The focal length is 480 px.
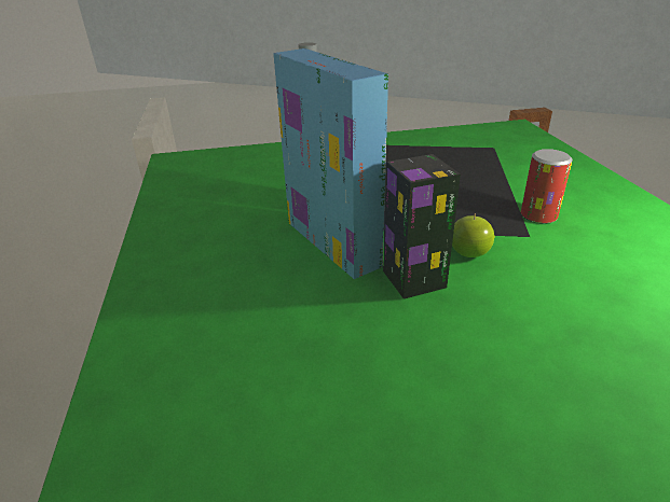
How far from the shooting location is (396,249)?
0.685 m

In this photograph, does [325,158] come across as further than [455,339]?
Yes

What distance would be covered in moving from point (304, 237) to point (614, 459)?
21.58 inches

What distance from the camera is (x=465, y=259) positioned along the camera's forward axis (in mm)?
779

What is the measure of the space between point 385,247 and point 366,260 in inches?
1.47

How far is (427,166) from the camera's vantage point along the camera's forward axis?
0.635 meters

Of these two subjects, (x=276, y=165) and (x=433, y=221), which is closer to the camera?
(x=433, y=221)

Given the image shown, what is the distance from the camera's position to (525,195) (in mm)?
860

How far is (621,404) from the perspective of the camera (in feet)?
1.759

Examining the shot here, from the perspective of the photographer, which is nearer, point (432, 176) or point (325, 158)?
point (432, 176)

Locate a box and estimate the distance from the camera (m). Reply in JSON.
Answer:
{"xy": [335, 154], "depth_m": 0.666}

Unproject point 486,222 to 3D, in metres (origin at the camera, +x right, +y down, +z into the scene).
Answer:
(0.241, -0.046, 0.757)

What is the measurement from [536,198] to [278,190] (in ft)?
1.661

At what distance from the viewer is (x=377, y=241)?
0.732 m

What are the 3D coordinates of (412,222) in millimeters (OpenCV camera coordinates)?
(103, -38, 629)

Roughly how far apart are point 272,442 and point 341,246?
0.318 m

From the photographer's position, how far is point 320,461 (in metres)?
0.493

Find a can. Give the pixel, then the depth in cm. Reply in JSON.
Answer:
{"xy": [545, 185], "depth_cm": 81.9}

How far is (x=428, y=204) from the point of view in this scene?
0.622 metres
